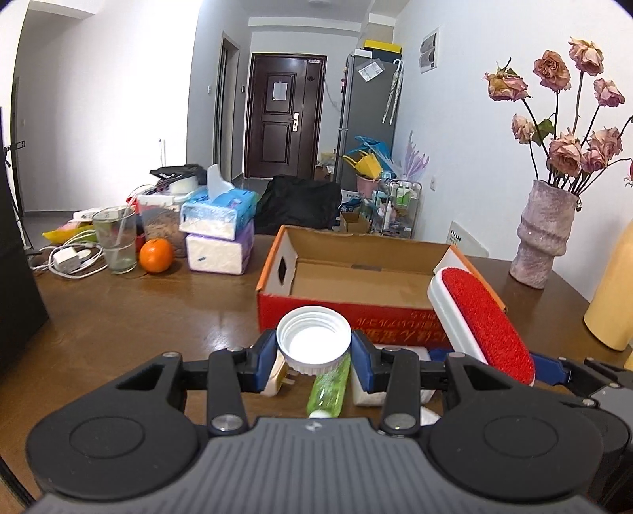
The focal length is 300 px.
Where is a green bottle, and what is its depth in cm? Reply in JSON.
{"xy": [327, 390], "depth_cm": 26.5}
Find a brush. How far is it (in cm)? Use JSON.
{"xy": [485, 320], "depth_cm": 18.8}
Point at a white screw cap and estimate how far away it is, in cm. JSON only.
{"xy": [313, 339], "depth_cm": 15.3}
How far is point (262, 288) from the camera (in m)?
0.338
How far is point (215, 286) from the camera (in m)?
0.460
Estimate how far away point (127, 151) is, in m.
2.332
